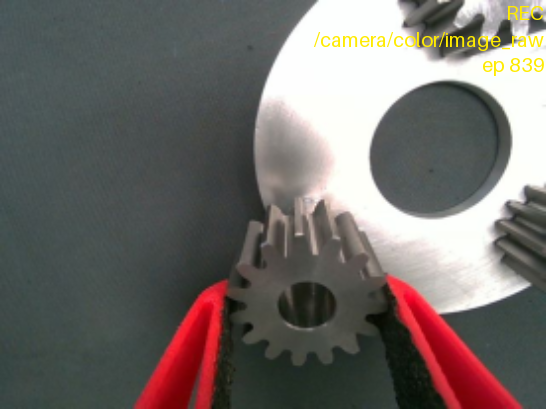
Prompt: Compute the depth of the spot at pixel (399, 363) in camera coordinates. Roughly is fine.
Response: 78 mm

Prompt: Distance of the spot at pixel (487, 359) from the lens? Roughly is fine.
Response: 154 mm

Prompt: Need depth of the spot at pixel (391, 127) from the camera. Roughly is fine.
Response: 128 mm

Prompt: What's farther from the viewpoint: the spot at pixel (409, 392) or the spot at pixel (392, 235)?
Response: the spot at pixel (392, 235)

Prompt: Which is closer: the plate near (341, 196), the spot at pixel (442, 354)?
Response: the spot at pixel (442, 354)

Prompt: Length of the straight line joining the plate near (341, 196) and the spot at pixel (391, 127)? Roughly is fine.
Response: 34 mm

